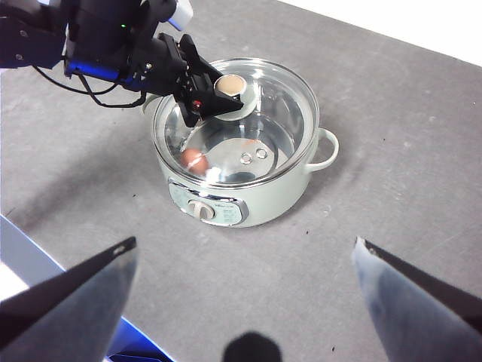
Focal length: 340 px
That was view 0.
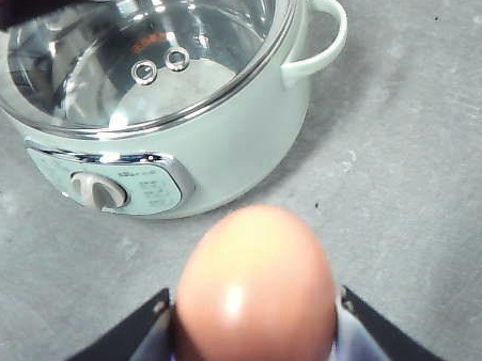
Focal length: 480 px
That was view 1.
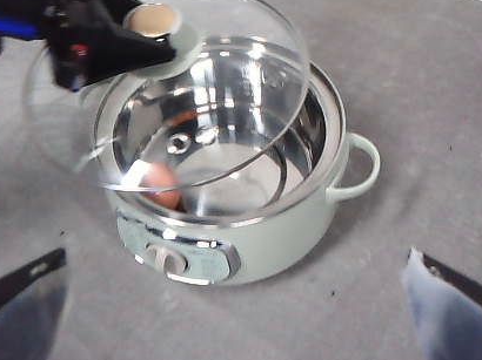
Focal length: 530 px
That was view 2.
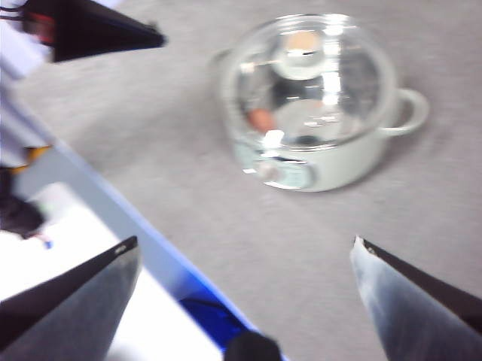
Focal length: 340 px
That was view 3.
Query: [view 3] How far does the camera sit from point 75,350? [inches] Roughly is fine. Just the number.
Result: 3
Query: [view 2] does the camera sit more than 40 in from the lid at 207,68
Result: no
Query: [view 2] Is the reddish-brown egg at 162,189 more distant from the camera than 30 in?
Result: no
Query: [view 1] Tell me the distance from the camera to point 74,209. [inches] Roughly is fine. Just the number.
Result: 18
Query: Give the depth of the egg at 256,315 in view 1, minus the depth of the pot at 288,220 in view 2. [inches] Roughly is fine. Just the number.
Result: -14
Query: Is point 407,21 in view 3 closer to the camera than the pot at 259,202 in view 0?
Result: no
